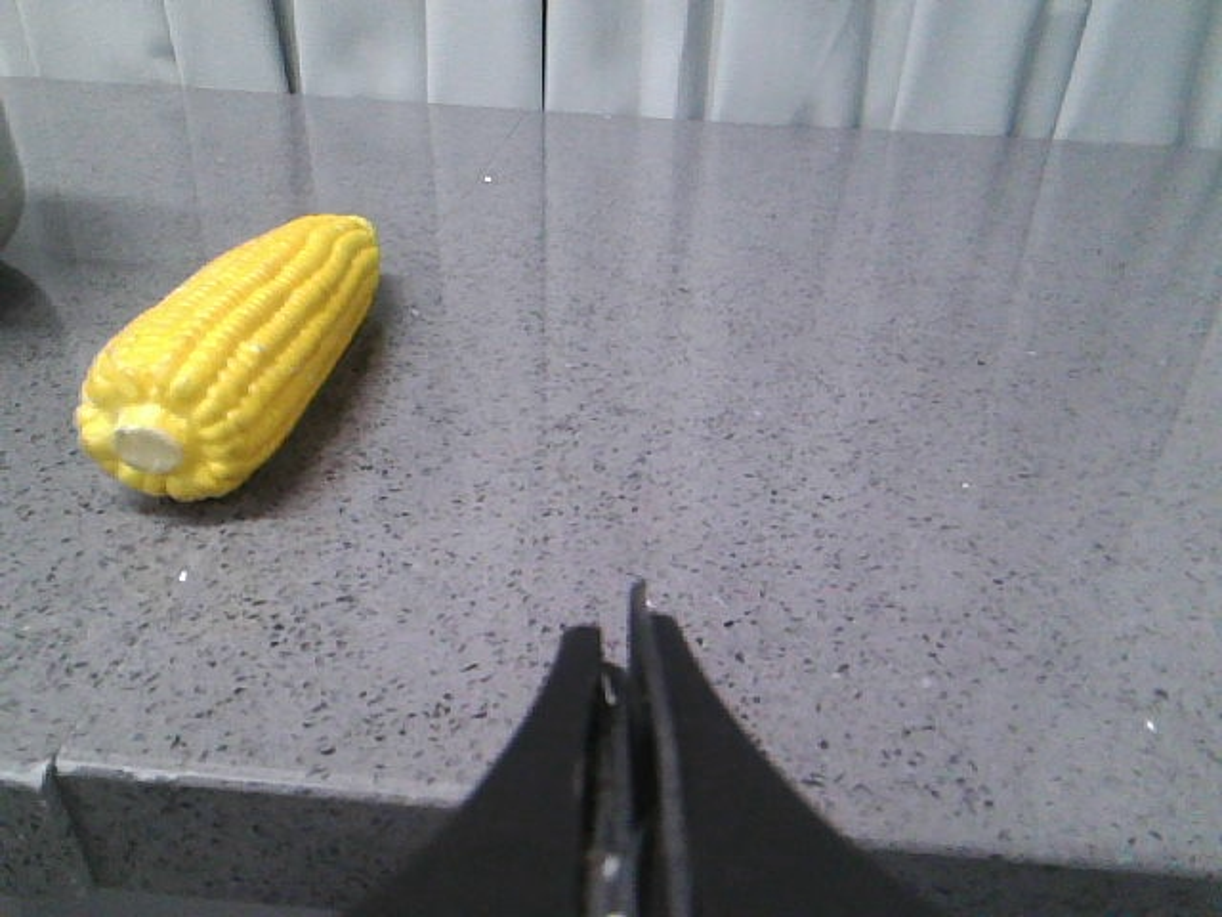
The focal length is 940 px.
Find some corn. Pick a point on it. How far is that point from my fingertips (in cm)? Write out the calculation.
Where the fingertips would meet: at (629, 694), depth ≈ 11.7 cm
Corn: at (201, 386), depth ≈ 24.1 cm
Forward = object depth - fingertip depth = 24.1 - 11.7 = 12.4 cm
Right of the fingertips ≈ -10.6 cm
Down from the fingertips ≈ -4.5 cm
Distance = sqrt(forward^2 + right^2 + down^2) = sqrt(12.4^2 + (-10.6)^2 + (-4.5)^2) = 16.9 cm
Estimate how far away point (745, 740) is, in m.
0.085
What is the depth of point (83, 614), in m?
0.222
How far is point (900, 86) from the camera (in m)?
0.710
